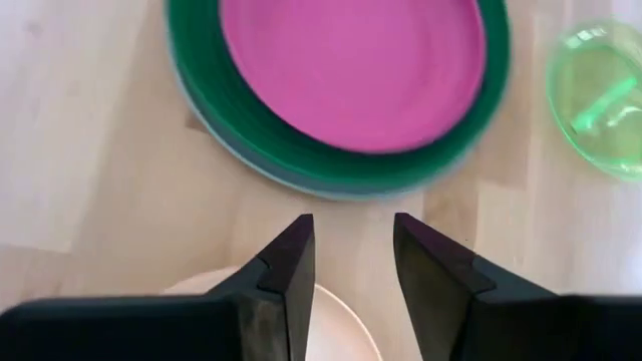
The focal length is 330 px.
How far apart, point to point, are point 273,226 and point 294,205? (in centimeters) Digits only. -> 2.1
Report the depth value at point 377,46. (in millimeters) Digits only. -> 246
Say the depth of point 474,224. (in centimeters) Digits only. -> 26.1
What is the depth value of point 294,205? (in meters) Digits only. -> 0.235
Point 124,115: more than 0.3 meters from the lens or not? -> No
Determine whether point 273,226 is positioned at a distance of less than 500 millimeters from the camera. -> Yes
